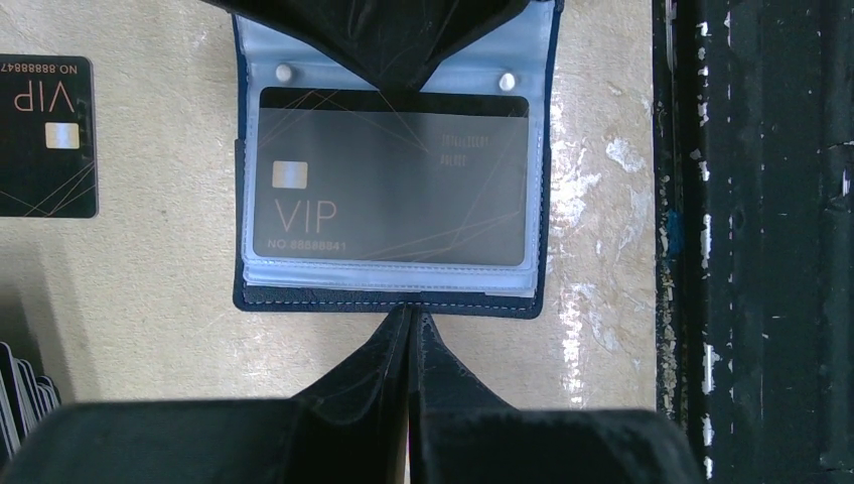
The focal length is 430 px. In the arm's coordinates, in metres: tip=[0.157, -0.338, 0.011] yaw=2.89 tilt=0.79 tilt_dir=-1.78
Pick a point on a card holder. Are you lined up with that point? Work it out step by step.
Card holder: pixel (446, 128)
Going straight down, the gripper lands at: (410, 315)
Offset right in the image ≈ 0.012 m
Offset up in the image ≈ 0.062 m
Image right, in the arm's axes = (cos(yaw), sin(yaw)) = (cos(2.89), sin(2.89)) = (-0.969, 0.249)
Image up, in the arm's axes = (-sin(yaw), cos(yaw)) = (-0.249, -0.969)
Move = offset right × image right + offset up × image up = 0.012 × (-0.969, 0.249) + 0.062 × (-0.249, -0.969) = (-0.027, -0.057) m
Target = tip + move = (0.157, -0.338) + (-0.027, -0.057) = (0.130, -0.395) m
Distance to move = √((-0.027)² + (-0.057)²) = 0.063 m
Lined up (within 0.02 m)? 0.063 ≥ 0.02, so no
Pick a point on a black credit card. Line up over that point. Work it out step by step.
Black credit card: pixel (393, 171)
Going straight down, the gripper lands at: (410, 315)
Offset right in the image ≈ -0.005 m
Offset up in the image ≈ 0.048 m
Image right, in the arm's axes = (cos(yaw), sin(yaw)) = (cos(2.89), sin(2.89)) = (-0.969, 0.249)
Image up, in the arm's axes = (-sin(yaw), cos(yaw)) = (-0.249, -0.969)
Move = offset right × image right + offset up × image up = -0.005 × (-0.969, 0.249) + 0.048 × (-0.249, -0.969) = (-0.007, -0.048) m
Target = tip + move = (0.157, -0.338) + (-0.007, -0.048) = (0.150, -0.386) m
Distance to move = √((-0.007)² + (-0.048)²) = 0.049 m
Lined up already (within 0.02 m)? 0.049 ≥ 0.02, so no
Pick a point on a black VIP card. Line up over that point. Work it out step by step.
Black VIP card: pixel (48, 180)
Going straight down, the gripper lands at: (410, 315)
Offset right in the image ≈ -0.124 m
Offset up in the image ≈ 0.045 m
Image right, in the arm's axes = (cos(yaw), sin(yaw)) = (cos(2.89), sin(2.89)) = (-0.969, 0.249)
Image up, in the arm's axes = (-sin(yaw), cos(yaw)) = (-0.249, -0.969)
Move = offset right × image right + offset up × image up = -0.124 × (-0.969, 0.249) + 0.045 × (-0.249, -0.969) = (0.109, -0.074) m
Target = tip + move = (0.157, -0.338) + (0.109, -0.074) = (0.266, -0.412) m
Distance to move = √(0.109² + (-0.074)²) = 0.132 m
Lined up already (within 0.02 m)? 0.132 ≥ 0.02, so no
